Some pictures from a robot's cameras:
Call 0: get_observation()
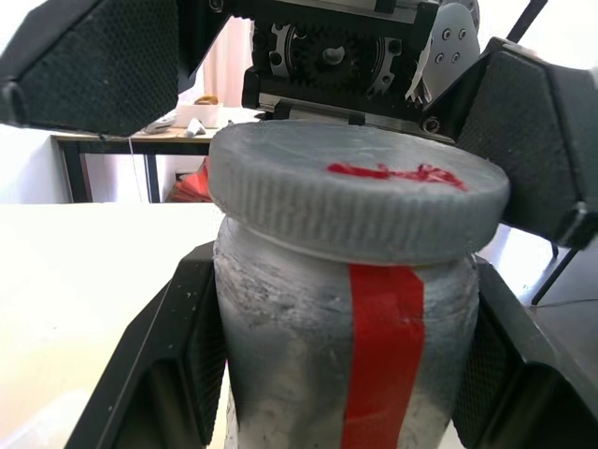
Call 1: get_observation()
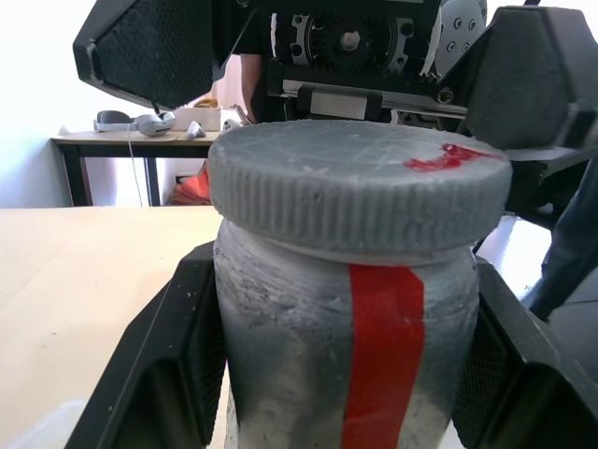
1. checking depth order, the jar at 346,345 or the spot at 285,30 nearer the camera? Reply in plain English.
Of the jar at 346,345 and the spot at 285,30, the one in front from the camera's view is the jar at 346,345.
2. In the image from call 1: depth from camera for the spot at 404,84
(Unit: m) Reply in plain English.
The image puts the spot at 404,84 at a depth of 0.118 meters.
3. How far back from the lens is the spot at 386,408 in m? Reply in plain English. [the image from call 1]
In camera coordinates, the spot at 386,408 has a depth of 0.061 meters.
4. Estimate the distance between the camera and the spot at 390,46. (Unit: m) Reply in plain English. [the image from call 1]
Along the camera's viewing axis, the spot at 390,46 is 0.114 meters out.
